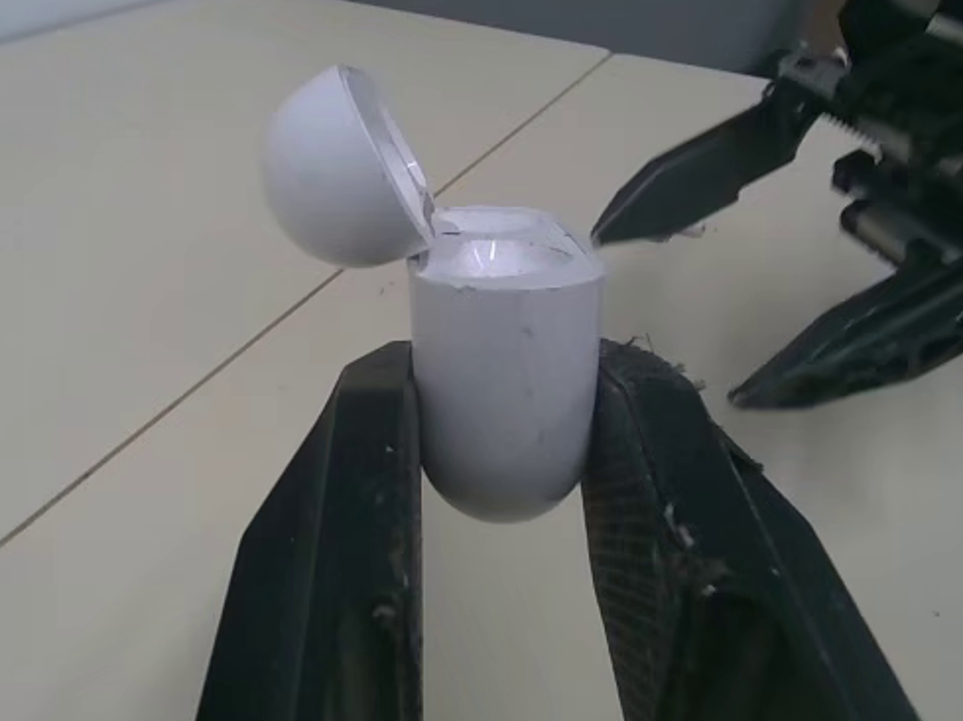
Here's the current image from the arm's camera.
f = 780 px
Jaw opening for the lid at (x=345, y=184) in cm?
1.6 centimetres
